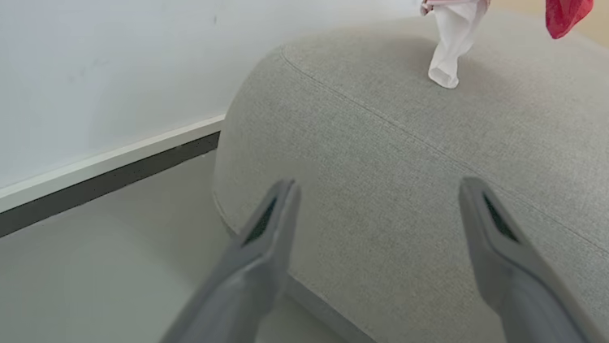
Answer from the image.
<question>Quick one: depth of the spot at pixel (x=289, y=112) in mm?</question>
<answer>402mm</answer>
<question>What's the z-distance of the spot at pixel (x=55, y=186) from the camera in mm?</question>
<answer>565mm</answer>
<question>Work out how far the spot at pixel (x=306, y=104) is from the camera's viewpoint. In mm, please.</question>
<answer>393mm</answer>
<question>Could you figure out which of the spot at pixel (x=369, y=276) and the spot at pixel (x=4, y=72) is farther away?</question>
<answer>the spot at pixel (x=4, y=72)</answer>
